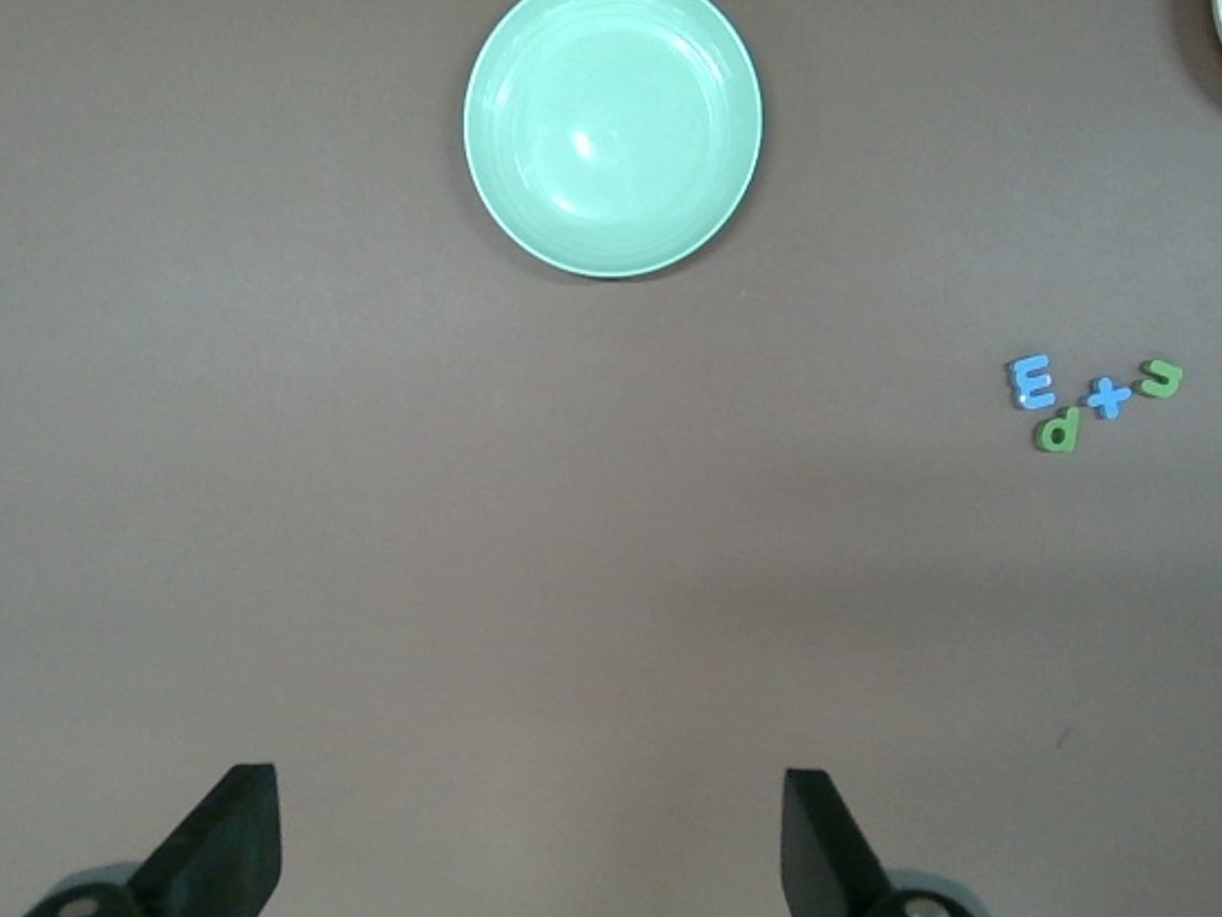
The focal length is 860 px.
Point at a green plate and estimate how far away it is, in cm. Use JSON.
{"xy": [613, 107], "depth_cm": 59.1}
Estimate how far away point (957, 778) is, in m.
0.653
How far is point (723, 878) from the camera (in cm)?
67.3
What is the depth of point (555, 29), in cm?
57.9
